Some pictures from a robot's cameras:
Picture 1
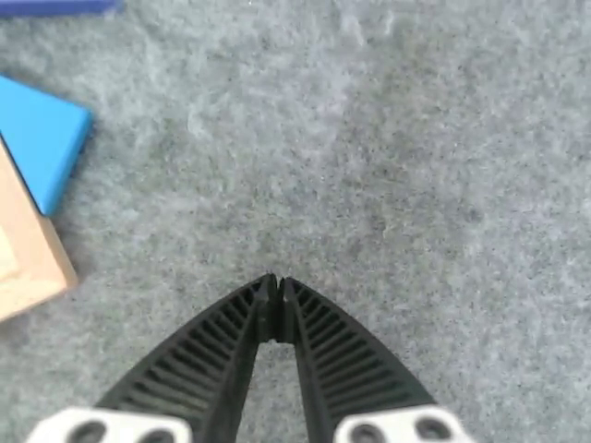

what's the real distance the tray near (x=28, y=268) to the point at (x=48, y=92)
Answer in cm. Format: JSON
{"answer_cm": 5.6}
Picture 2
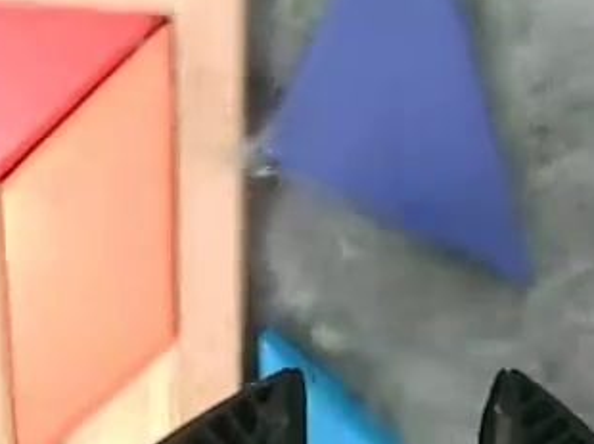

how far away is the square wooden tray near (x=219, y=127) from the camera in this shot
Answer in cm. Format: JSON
{"answer_cm": 13.2}
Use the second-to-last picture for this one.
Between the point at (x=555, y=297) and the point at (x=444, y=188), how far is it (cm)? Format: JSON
{"answer_cm": 5.9}
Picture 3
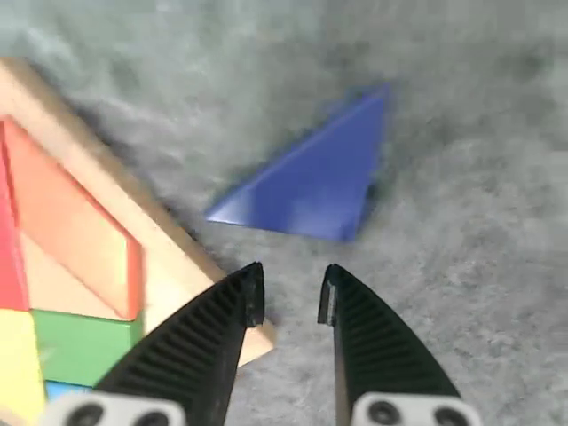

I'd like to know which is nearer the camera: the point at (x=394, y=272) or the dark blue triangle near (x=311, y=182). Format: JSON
{"answer": "dark blue triangle near (x=311, y=182)"}
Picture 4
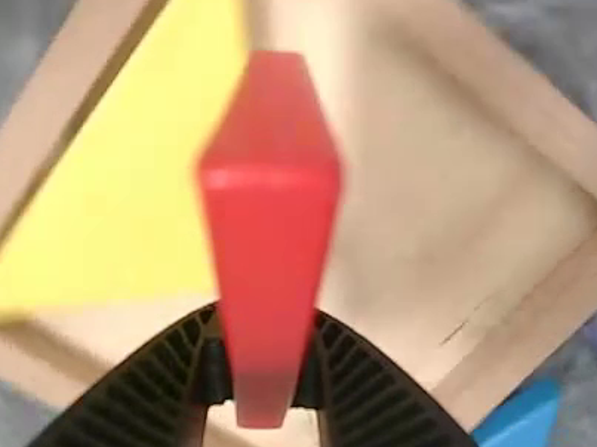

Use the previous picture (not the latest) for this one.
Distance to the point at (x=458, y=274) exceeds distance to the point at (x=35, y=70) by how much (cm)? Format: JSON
{"answer_cm": 2.6}
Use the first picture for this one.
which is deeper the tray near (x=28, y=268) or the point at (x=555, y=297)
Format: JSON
{"answer": "point at (x=555, y=297)"}
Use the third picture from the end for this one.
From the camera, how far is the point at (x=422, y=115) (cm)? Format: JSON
{"answer_cm": 13.5}
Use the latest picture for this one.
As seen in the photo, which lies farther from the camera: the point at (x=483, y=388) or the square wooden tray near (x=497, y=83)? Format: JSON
{"answer": "point at (x=483, y=388)"}
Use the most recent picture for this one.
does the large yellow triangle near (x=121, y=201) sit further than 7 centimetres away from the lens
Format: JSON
{"answer": true}
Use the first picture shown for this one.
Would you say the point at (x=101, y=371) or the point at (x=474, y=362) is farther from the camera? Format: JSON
{"answer": "point at (x=474, y=362)"}
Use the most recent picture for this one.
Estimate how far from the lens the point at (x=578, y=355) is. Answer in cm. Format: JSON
{"answer_cm": 17.0}
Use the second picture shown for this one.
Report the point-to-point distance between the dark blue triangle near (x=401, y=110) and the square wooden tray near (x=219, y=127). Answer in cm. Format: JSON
{"answer_cm": 2.8}
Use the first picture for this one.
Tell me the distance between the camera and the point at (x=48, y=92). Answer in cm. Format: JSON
{"answer_cm": 13.5}
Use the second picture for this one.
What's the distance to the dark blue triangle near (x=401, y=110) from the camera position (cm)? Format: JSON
{"answer_cm": 13.5}
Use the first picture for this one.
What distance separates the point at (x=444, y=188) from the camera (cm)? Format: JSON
{"answer_cm": 15.4}
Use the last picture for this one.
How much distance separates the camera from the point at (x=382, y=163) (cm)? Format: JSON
{"answer_cm": 14.7}
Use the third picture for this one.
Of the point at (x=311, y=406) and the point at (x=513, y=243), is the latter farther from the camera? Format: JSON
{"answer": false}
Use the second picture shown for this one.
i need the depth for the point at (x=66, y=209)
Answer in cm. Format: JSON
{"answer_cm": 13.7}
